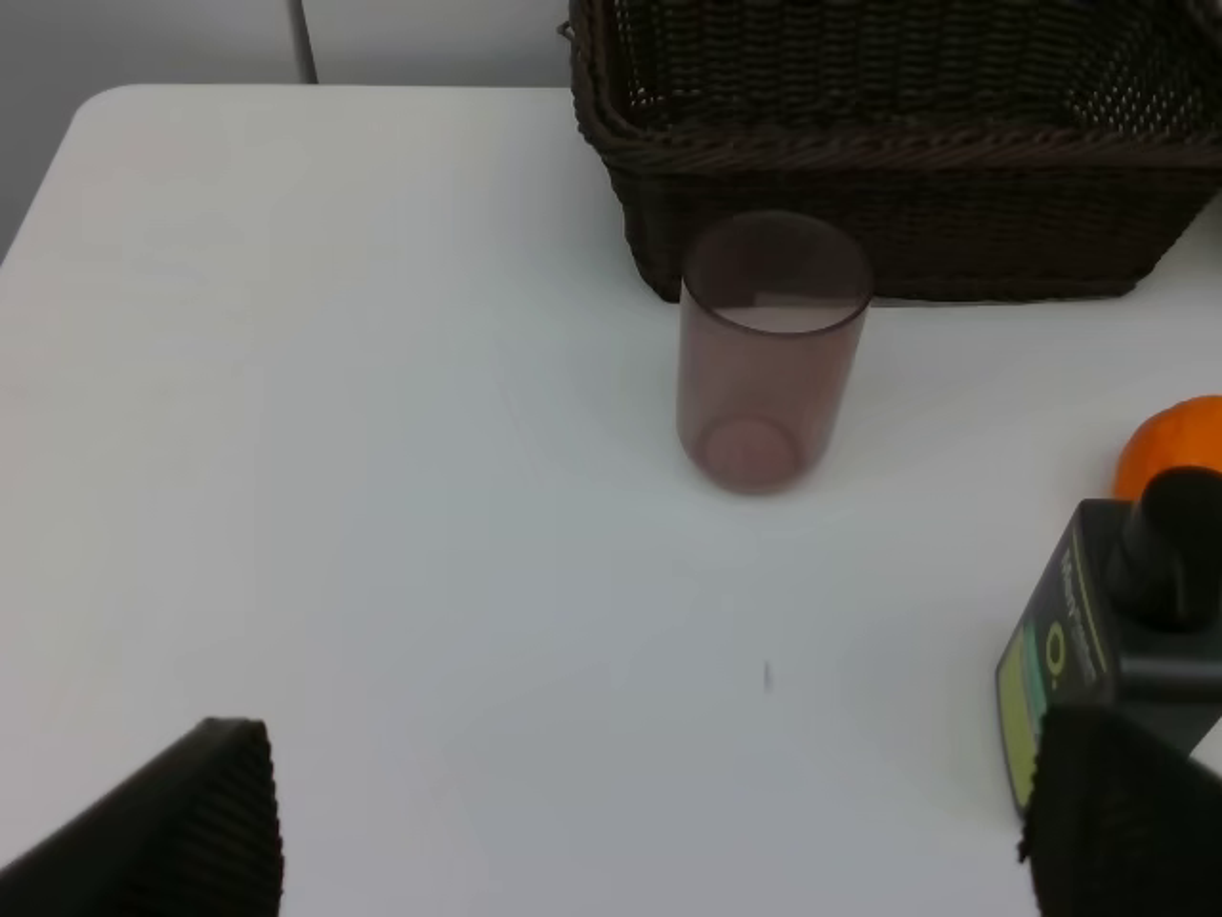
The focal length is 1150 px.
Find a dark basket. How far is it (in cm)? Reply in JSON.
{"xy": [900, 136], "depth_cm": 46.0}
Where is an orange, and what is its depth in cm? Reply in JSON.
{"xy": [1180, 449], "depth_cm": 43.0}
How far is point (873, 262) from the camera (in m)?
0.519
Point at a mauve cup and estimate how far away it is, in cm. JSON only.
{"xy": [768, 354], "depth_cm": 39.9}
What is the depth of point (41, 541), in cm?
44.8
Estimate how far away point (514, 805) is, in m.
0.386
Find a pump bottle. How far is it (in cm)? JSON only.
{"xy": [1117, 648], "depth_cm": 30.5}
